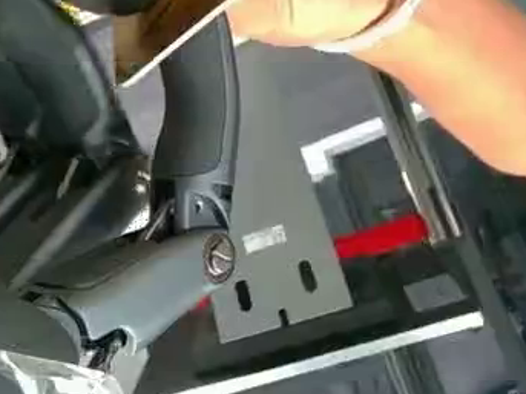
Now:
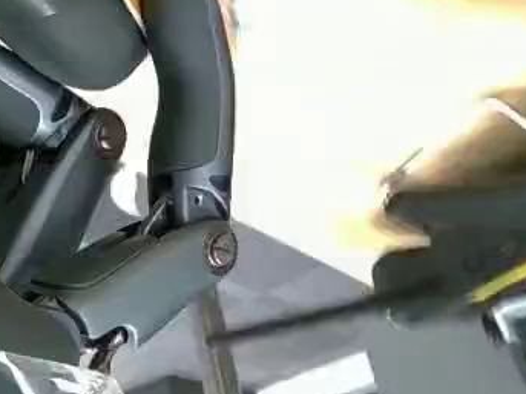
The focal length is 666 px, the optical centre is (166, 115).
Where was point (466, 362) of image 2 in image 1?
[258, 145]
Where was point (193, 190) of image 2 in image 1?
moved
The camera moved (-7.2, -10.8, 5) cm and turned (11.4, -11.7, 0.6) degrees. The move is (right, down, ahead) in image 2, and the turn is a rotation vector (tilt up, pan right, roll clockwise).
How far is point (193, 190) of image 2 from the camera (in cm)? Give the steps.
Match in image 1: it moved, so can't triangulate
Depth ≈ 13.4 cm
